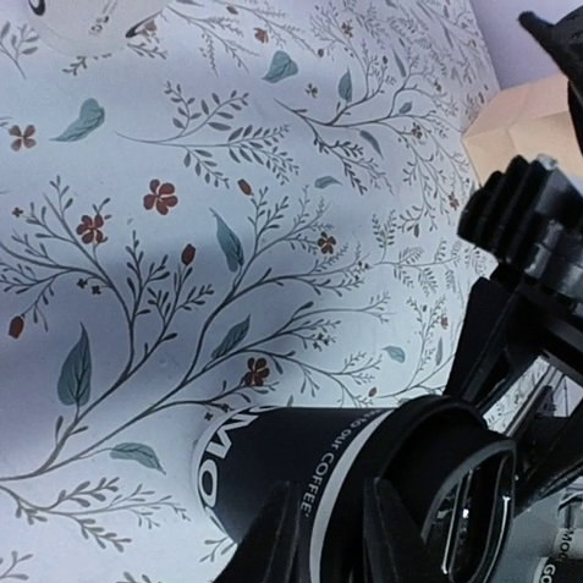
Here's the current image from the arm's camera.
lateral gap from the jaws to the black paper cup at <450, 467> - 0.030m to the right
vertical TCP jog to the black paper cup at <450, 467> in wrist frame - 0.005m up
